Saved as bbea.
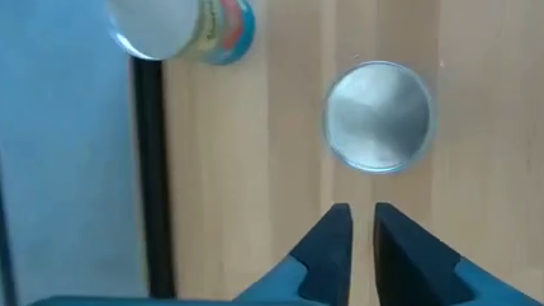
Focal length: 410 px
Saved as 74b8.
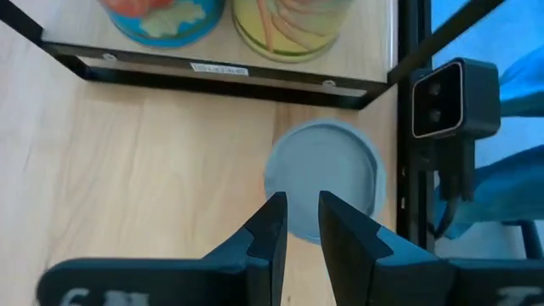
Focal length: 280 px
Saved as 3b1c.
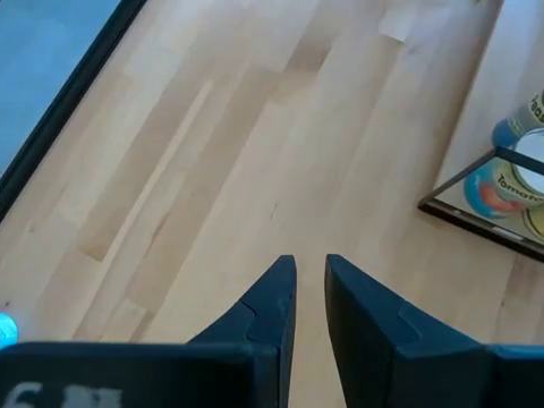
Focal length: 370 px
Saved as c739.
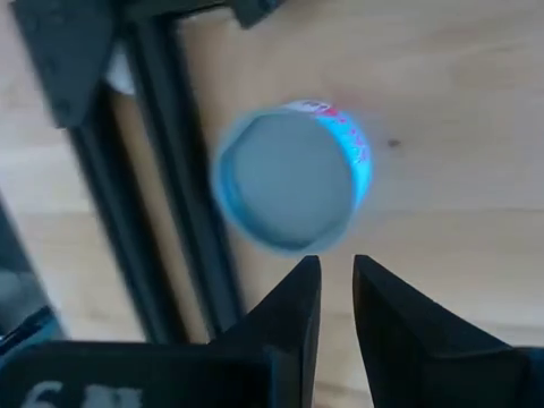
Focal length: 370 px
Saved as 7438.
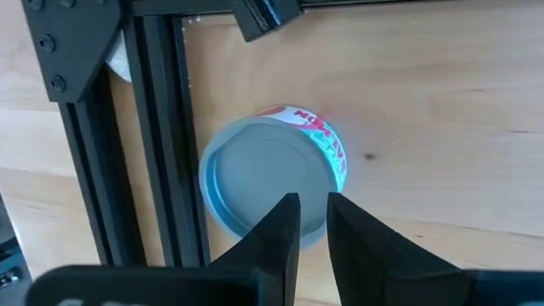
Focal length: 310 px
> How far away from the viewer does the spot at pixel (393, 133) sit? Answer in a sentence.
In this image, the depth of the spot at pixel (393, 133) is roughly 140 millimetres.
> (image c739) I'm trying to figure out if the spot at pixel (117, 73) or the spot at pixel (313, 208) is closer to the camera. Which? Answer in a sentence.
When the spot at pixel (117, 73) and the spot at pixel (313, 208) are compared by distance to the camera, the closer is the spot at pixel (313, 208).
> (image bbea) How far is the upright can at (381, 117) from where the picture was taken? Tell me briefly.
The depth of the upright can at (381, 117) is 239 millimetres.
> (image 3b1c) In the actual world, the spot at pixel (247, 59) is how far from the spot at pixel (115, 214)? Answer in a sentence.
The distance of the spot at pixel (247, 59) from the spot at pixel (115, 214) is about 286 millimetres.
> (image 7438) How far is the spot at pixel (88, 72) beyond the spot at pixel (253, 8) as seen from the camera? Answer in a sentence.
The depth gap between the spot at pixel (253, 8) and the farther spot at pixel (88, 72) is 43 millimetres.
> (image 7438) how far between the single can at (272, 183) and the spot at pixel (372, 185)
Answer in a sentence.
The segment joining the single can at (272, 183) and the spot at pixel (372, 185) has a length of 51 millimetres.
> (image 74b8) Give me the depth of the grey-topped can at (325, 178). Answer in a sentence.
The image puts the grey-topped can at (325, 178) at a depth of 141 millimetres.
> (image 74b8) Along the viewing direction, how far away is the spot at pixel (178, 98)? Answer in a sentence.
The z-distance from the camera to the spot at pixel (178, 98) is 199 millimetres.
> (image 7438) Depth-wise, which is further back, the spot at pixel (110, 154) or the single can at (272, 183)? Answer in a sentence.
Depth comparison of the spot at pixel (110, 154) and the single can at (272, 183): the farther is the spot at pixel (110, 154).
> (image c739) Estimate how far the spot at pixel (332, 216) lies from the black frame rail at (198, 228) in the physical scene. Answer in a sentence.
The actual distance between the black frame rail at (198, 228) and the spot at pixel (332, 216) is close to 83 millimetres.
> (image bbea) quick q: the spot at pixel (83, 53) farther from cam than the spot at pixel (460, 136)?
Yep.
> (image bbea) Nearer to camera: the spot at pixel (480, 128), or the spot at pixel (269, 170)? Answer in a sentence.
Of the spot at pixel (480, 128) and the spot at pixel (269, 170), the lower depth value goes to the spot at pixel (480, 128).
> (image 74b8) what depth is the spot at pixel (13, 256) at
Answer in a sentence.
From the lens, the spot at pixel (13, 256) is about 172 millimetres away.
